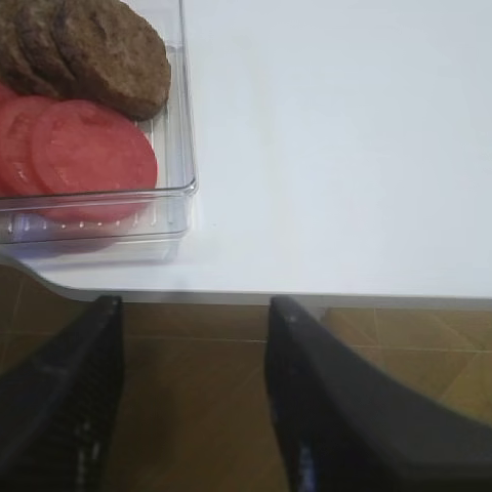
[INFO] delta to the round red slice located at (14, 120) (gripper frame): 103 mm to the left / 20 mm up / 189 mm forward
